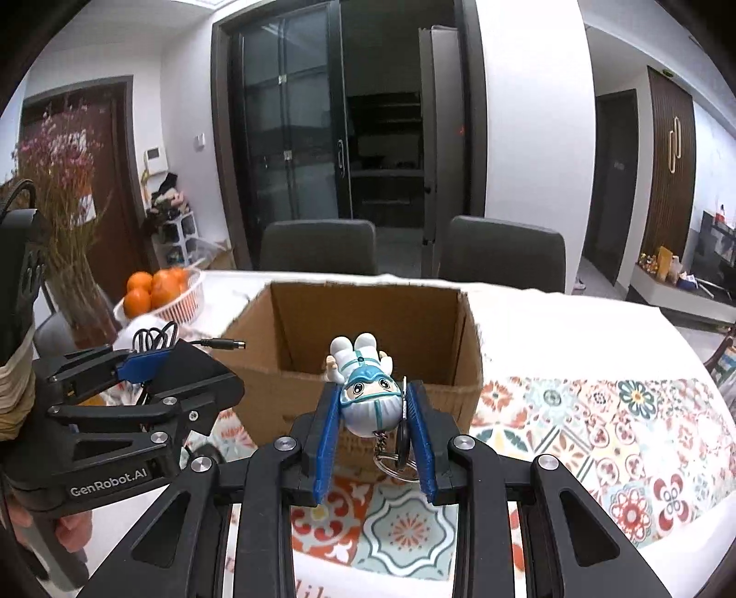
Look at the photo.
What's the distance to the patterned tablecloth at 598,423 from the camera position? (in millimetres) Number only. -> 279
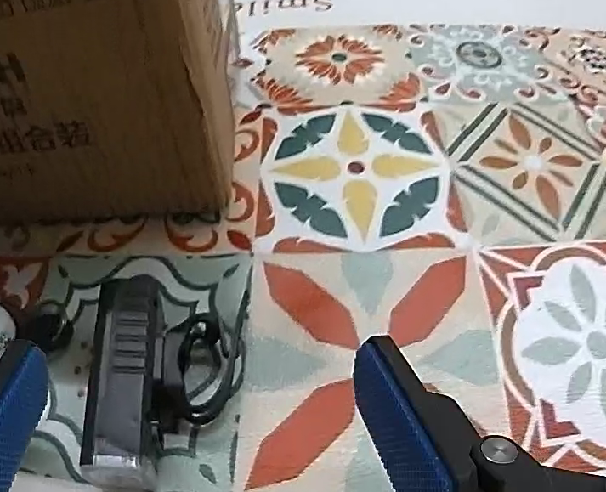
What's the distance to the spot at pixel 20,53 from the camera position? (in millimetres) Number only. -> 151
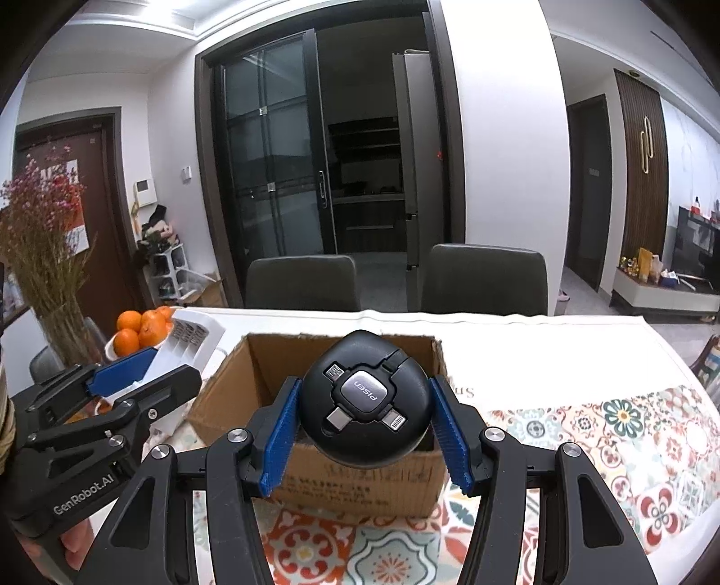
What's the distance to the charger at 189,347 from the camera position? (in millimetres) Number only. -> 143
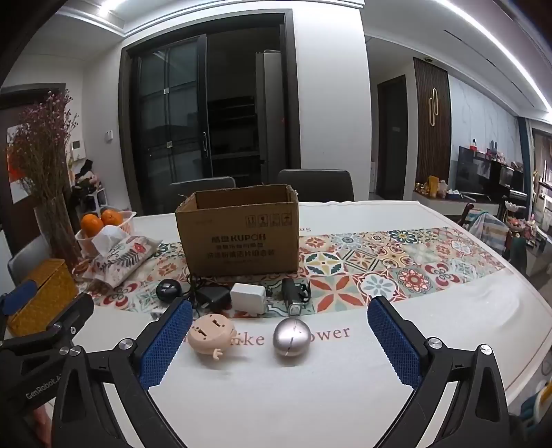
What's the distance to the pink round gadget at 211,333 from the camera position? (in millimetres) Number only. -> 254
